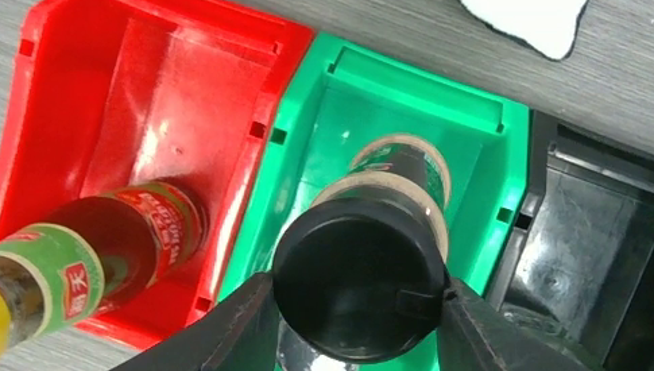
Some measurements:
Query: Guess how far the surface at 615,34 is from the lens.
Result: 0.332 metres.
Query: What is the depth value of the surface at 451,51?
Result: 0.340 metres.
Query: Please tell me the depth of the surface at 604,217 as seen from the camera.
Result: 0.342 metres.
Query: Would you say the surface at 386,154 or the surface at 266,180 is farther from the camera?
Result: The surface at 266,180.
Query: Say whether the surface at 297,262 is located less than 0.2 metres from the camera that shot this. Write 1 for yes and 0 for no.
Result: 1
